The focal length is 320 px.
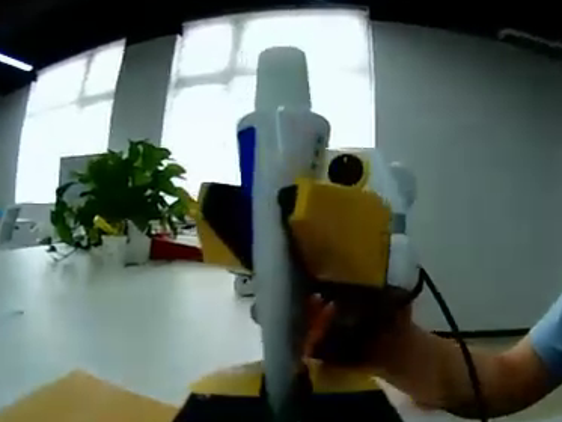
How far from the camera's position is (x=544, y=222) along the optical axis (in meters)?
1.933

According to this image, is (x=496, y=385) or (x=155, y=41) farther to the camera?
(x=155, y=41)

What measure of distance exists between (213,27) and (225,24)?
118 millimetres

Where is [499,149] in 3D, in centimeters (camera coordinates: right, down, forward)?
(171.2, -50.3, 203.2)

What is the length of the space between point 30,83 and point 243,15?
2.988m

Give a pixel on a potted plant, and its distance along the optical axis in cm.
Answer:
(116, 187), 81.5 cm

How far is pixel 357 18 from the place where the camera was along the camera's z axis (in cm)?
232.0

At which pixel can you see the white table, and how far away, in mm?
(59, 312), 396 mm

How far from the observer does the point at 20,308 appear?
37.1 cm

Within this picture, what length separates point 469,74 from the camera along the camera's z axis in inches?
81.90

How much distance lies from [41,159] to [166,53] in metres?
1.929

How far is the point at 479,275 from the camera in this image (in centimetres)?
206.0

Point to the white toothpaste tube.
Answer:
(279, 235)

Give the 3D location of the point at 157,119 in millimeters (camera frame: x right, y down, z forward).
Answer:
(-1078, -812, 2563)

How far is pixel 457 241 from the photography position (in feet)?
6.909

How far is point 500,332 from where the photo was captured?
6.553 ft

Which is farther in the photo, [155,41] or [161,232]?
[155,41]

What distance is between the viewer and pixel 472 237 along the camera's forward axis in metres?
2.078

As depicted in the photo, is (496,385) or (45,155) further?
(45,155)

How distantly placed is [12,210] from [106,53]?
1989 millimetres
